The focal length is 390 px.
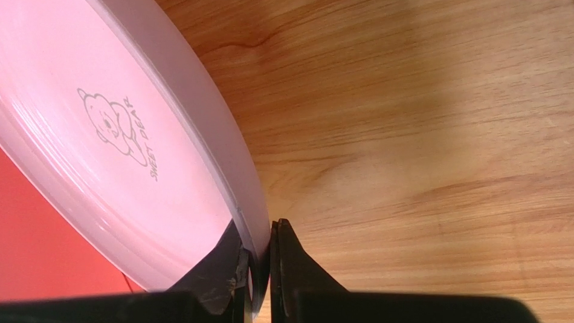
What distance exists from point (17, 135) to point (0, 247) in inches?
7.10

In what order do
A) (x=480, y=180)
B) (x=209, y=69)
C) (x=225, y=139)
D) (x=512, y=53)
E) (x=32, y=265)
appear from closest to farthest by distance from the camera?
(x=225, y=139)
(x=512, y=53)
(x=480, y=180)
(x=209, y=69)
(x=32, y=265)

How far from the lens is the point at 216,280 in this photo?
0.279 feet

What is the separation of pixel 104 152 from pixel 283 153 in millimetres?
84

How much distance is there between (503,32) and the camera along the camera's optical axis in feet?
0.473

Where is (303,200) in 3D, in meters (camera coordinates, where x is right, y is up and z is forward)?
(0.008, -0.020, 0.200)

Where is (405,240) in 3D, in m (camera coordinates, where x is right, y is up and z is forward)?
(0.057, -0.038, 0.189)

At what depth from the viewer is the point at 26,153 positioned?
7.53 inches

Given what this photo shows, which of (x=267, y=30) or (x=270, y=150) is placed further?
(x=270, y=150)

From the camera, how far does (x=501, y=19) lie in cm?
14.3

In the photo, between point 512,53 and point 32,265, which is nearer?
point 512,53

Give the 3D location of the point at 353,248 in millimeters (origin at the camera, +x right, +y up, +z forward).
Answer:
(34, -45, 202)

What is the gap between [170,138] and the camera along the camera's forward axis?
0.142 m

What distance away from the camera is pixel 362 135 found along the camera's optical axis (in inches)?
6.92

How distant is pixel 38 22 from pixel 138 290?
20.2 centimetres

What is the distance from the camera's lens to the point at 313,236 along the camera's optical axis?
0.677 feet

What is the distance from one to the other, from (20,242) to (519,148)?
344mm

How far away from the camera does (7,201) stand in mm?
282

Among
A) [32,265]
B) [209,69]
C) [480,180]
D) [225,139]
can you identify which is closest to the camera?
[225,139]

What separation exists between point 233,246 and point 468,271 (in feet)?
0.422

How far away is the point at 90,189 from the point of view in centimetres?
19.3

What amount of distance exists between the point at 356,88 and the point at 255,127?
0.174 feet
